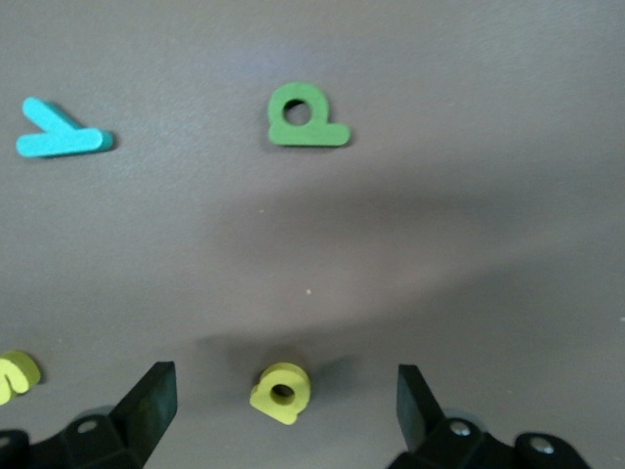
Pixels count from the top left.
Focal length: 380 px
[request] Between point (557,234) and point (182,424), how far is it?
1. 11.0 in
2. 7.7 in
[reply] 2. 7.7 in
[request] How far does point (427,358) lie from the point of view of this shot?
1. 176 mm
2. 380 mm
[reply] 1. 176 mm
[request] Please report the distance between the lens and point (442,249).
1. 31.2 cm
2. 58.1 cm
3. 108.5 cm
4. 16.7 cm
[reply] 4. 16.7 cm
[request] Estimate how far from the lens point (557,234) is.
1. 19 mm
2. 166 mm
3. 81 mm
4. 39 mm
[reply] 2. 166 mm
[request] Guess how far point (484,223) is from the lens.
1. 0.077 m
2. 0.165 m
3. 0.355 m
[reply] 2. 0.165 m
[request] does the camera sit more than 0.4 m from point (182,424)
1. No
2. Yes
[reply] 1. No
